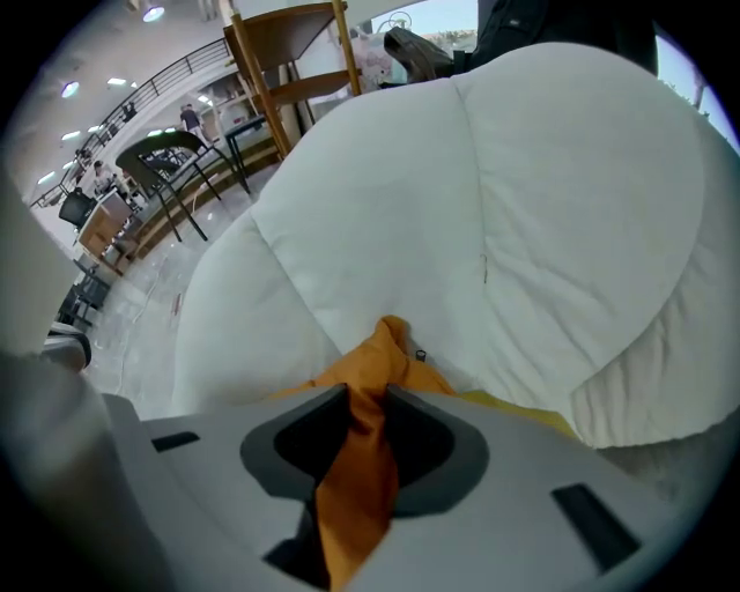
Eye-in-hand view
### Checking: how far is the orange cushion located at (391, 350) from my camera right now?
The orange cushion located at (391, 350) sits about 12.2cm away.

### Identify the one closer to the camera: point (260, 285) or the white armchair located at (498, 195).
The white armchair located at (498, 195) is nearer.

### What's the length of the vector from point (235, 294) to point (260, 285)?
Close to 3.2cm.

### Depth to point (285, 207), please.
Its depth is about 15.1cm.

### nearer the camera? point (435, 211) or point (235, 294)
Point (435, 211), by the look of it.

### For this image, determine the depth of point (367, 359).
Close to 11.7cm.

### Tell me the distance between the camera and point (464, 208).
I'd estimate 11.8cm.

